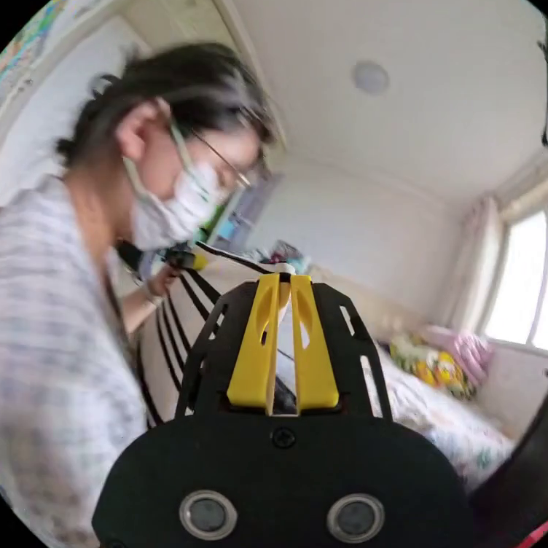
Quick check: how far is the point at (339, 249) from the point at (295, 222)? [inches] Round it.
Roughly 37 in in a straight line.
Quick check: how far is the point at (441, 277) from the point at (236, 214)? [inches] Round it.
Roughly 158 in in a straight line.
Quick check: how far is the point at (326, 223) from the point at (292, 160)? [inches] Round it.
Roughly 64 in in a straight line.
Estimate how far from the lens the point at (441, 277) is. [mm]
Roughly 2834 mm.
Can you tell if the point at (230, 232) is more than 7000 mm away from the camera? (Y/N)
N.
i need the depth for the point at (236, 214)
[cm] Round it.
It's roughly 399 cm from the lens.
